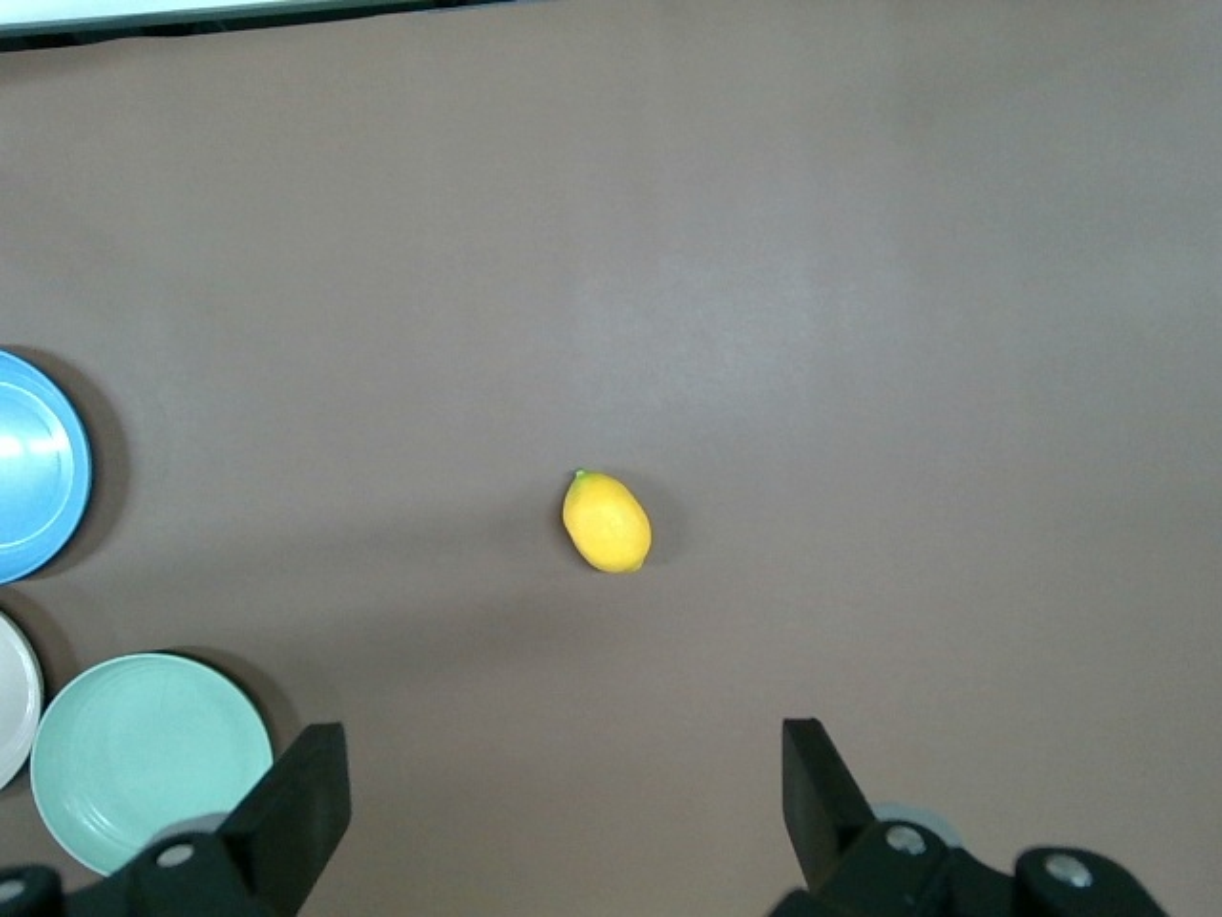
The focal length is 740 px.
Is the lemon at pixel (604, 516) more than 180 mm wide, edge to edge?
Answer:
No
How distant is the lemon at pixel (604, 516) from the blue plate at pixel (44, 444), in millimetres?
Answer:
About 468 mm
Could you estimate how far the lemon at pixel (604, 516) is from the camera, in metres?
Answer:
About 0.580 m
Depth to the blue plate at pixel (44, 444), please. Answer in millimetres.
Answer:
About 605 mm
